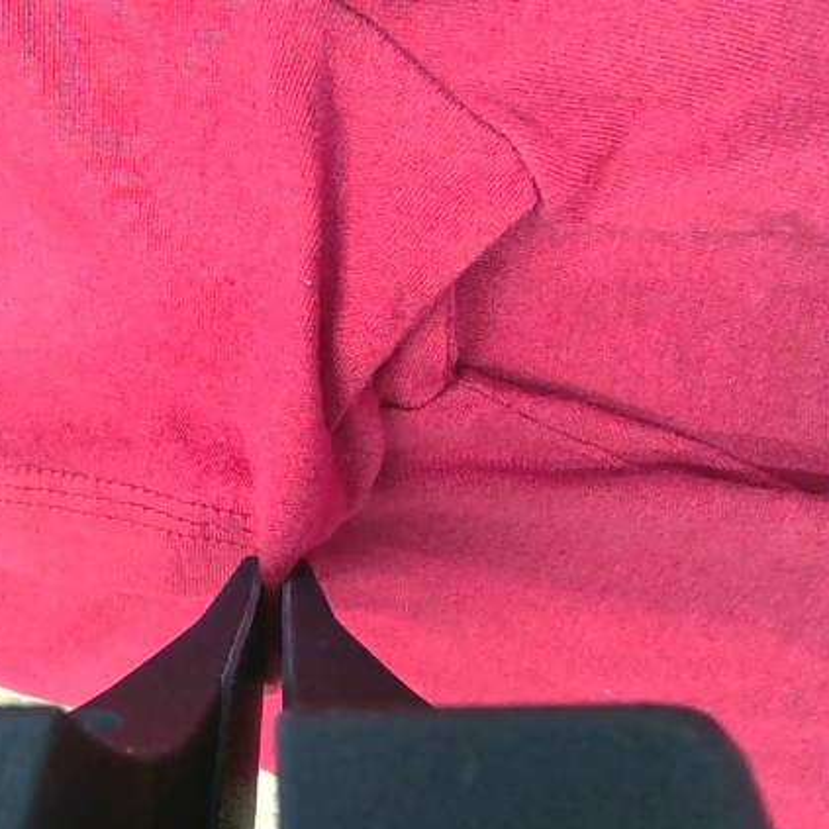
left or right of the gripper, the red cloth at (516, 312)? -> right
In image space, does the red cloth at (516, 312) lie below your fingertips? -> no
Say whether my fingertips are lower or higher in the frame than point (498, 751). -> higher
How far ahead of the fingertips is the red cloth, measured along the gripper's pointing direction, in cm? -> 2cm
